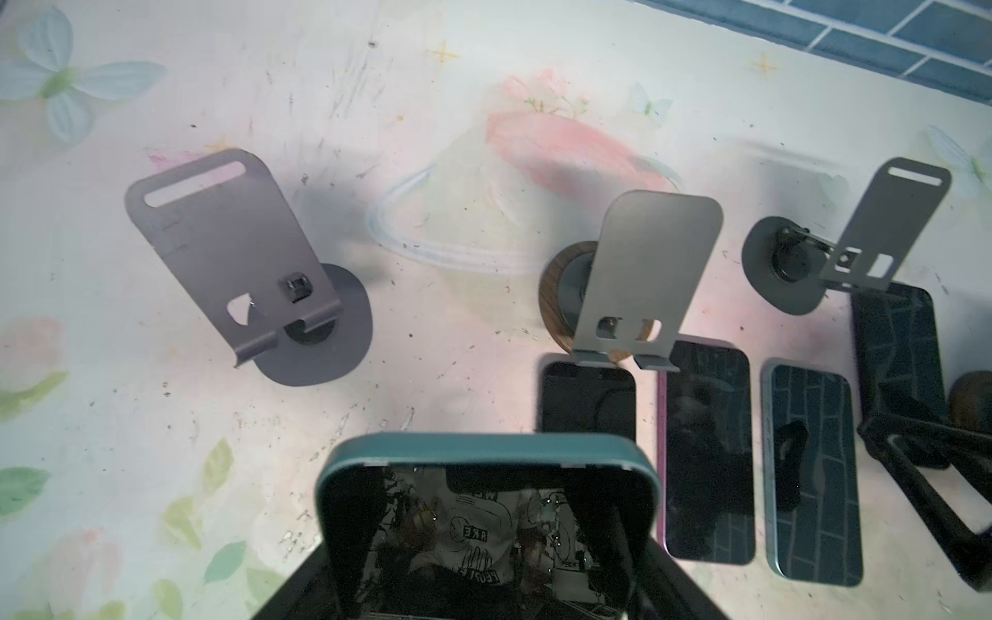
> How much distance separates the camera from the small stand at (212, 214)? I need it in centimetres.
approximately 15.9 centimetres
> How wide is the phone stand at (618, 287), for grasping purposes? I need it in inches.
approximately 4.0 inches
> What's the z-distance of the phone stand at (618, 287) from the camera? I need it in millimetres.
approximately 209 millimetres
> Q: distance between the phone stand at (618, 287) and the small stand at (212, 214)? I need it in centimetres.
approximately 21.3 centimetres
